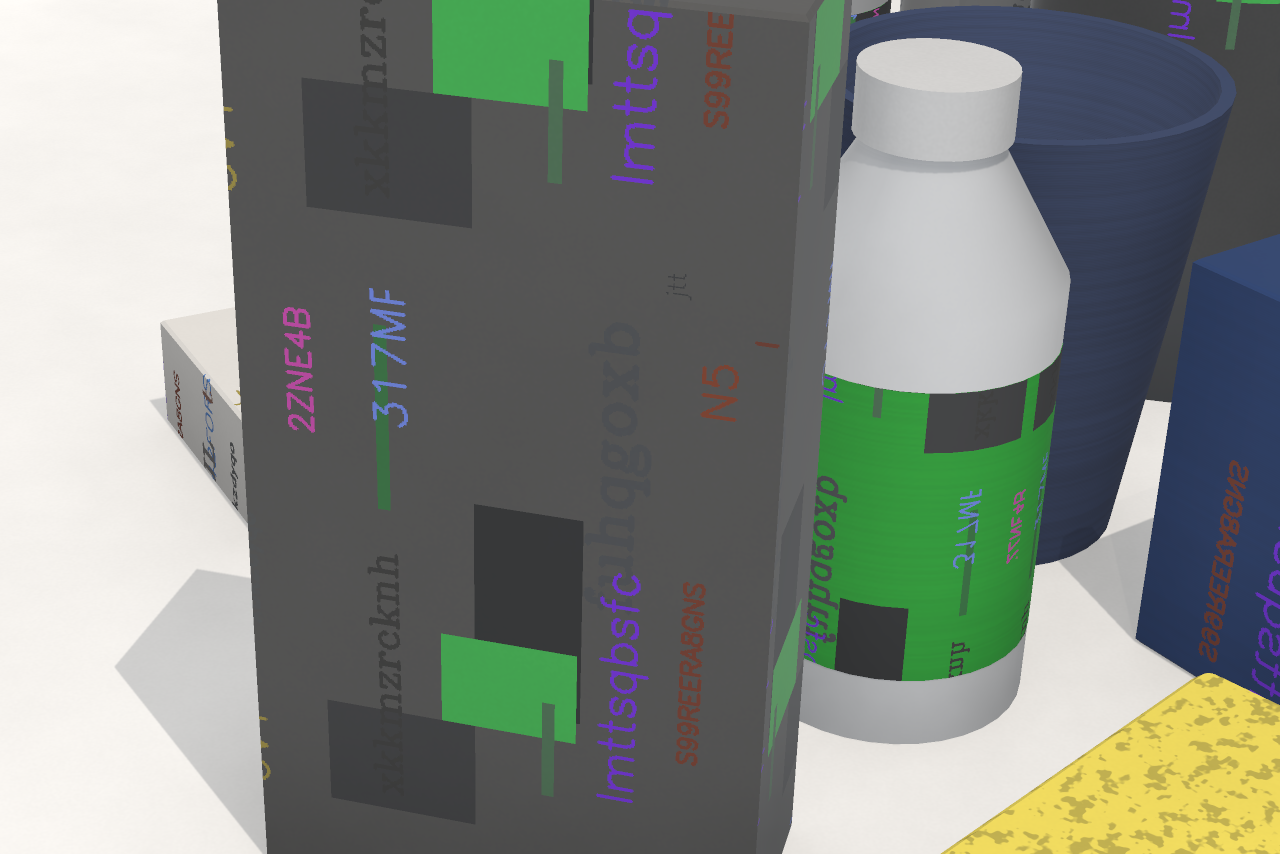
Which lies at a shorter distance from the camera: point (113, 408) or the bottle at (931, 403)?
the bottle at (931, 403)
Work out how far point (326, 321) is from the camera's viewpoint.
~36.4 cm
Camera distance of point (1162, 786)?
~40.1 cm
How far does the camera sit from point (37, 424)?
~56.4 cm
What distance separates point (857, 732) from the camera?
~45.6 cm
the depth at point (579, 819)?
~39.6 cm
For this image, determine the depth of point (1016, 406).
~42.7 cm
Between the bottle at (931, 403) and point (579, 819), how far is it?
~9.9 cm
